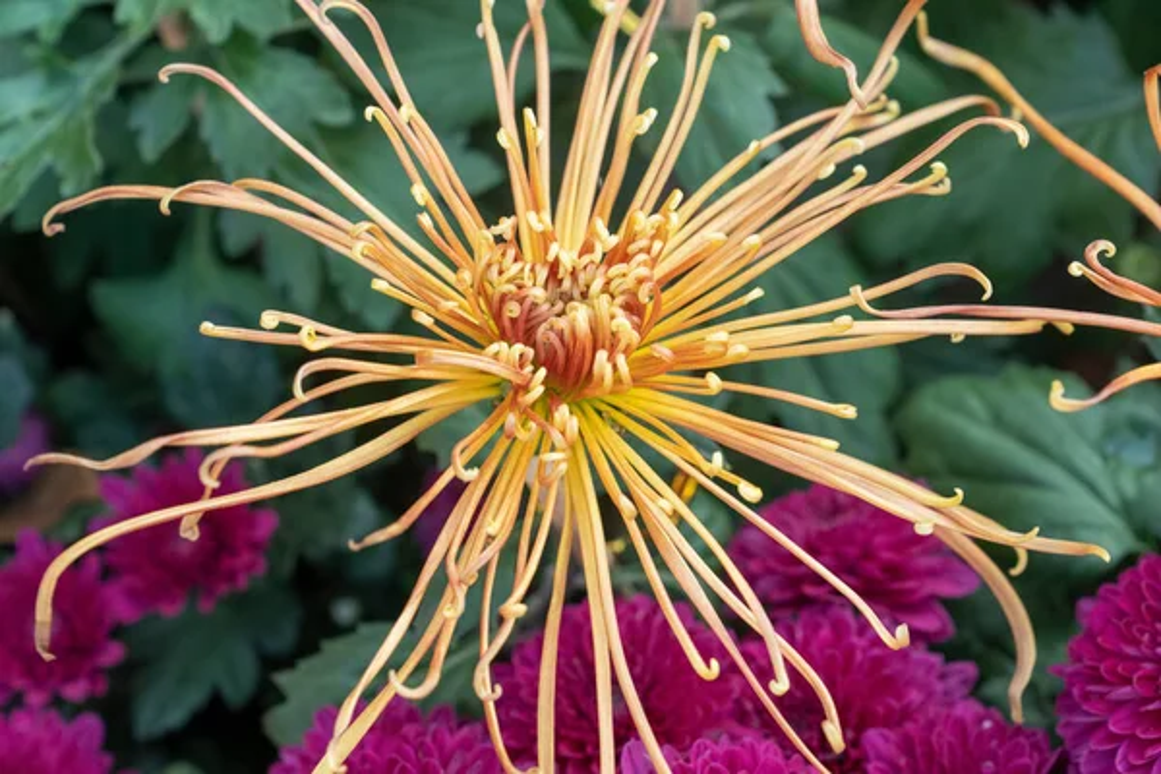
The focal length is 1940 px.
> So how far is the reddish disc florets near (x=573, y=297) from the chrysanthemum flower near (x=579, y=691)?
6.6 centimeters
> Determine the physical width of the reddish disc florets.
2.9 centimeters
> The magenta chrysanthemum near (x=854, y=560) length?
4.4 centimeters
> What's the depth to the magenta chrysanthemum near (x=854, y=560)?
35.2 centimeters
